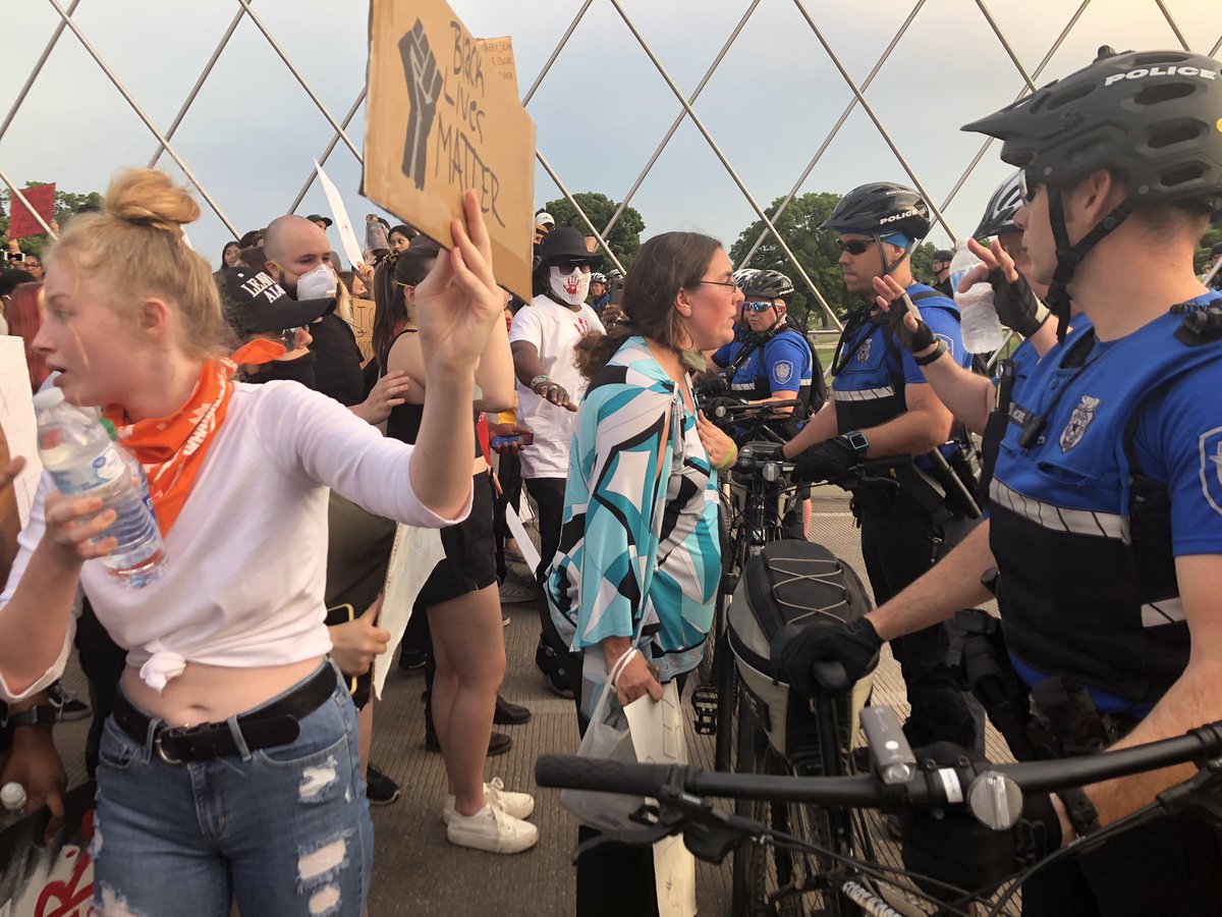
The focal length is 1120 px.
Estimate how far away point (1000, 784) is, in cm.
97.5
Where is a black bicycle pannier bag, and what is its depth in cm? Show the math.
Pixel: (780, 605)
Edges: (772, 745), (801, 542)
Apparent size = √((801 − 772)² + (745 − 542)²) = 205 px
Actual size ≈ 30.9 cm
Depth = focal length × actual size ÷ apparent size = 1120 × 30.9 ÷ 205 = 168.8 cm
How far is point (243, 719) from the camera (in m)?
1.295
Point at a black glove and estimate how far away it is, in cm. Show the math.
Pixel: (953, 837)
Edges: (930, 745), (967, 891)
Apparent size = √((967 − 930)² + (891 − 745)²) = 151 px
Actual size ≈ 13.5 cm
Depth = focal length × actual size ÷ apparent size = 1120 × 13.5 ÷ 151 = 100.1 cm
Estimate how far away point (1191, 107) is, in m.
1.389
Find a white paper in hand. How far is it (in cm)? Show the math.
Pixel: (404, 588)
Edges: (374, 696), (422, 528)
Apparent size = √((422 − 374)² + (696 − 528)²) = 175 px
Actual size ≈ 27.6 cm
Depth = focal length × actual size ÷ apparent size = 1120 × 27.6 ÷ 175 = 176.6 cm
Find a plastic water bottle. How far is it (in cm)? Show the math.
Pixel: (103, 479)
Edges: (44, 391), (159, 577)
Apparent size = √((159 − 44)² + (577 − 391)²) = 219 px
Actual size ≈ 22.7 cm
Depth = focal length × actual size ÷ apparent size = 1120 × 22.7 ÷ 219 = 116.1 cm
